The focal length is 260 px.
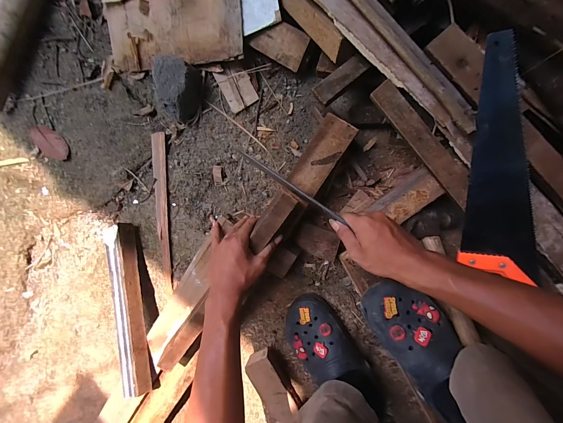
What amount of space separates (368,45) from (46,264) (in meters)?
0.878

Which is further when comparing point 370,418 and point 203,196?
point 203,196

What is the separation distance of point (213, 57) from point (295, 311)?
53.3cm

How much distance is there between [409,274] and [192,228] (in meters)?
0.444

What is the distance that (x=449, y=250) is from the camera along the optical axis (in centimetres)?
49.7

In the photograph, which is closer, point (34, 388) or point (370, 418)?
point (370, 418)

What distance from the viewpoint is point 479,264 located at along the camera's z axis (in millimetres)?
416

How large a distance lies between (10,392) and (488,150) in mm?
1156

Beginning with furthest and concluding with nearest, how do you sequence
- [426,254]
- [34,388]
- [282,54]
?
[34,388]
[282,54]
[426,254]

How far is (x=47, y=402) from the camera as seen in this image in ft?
2.126

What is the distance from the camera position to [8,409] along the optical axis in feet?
2.178

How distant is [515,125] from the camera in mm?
355

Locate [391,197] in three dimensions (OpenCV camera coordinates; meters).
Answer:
(0.185, -0.023, 0.443)

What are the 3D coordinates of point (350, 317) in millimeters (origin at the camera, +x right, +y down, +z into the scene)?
(139, 214, 531)

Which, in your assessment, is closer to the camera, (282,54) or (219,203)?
(282,54)

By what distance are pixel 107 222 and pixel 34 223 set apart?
0.213 m

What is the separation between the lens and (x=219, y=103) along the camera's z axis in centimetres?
57.2

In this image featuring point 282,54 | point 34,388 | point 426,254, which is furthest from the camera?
point 34,388

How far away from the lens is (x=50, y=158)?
65.4 cm

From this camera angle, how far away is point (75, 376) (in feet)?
2.072

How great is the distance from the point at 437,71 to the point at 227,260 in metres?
0.425

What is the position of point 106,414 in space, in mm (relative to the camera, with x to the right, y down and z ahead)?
(-378, 438, 566)

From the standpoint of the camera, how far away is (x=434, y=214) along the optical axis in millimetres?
459
